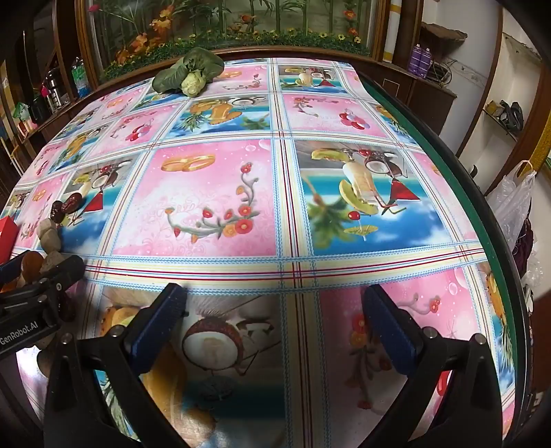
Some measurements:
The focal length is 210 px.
Operator: What depth does the camera see the point at (218, 365) at, in inches?
Robot: 3.5
Operator: What depth does the camera see the point at (454, 236) at, in inches?
Robot: 5.3
Operator: What depth does the camera see the point at (116, 310) at, in inches?
Robot: 3.9
